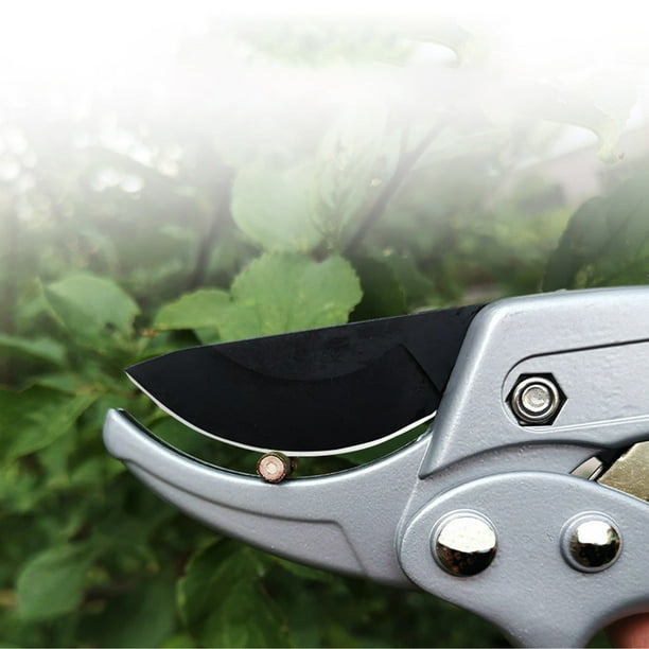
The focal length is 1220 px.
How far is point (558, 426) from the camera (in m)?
0.176
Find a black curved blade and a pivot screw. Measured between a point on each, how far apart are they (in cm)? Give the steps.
Black curved blade: at (311, 382), depth ≈ 17.7 cm
Pivot screw: at (465, 544), depth ≈ 17.5 cm
Difference in the image plane ≈ 3.2 cm
Depth difference = 17.7 - 17.5 = 0.2 cm
Distance = √(difference in the image plane² + depth difference²) = √(3.2² + 0.2²) = 3.2 cm
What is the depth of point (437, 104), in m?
0.202
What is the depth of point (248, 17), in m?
0.227
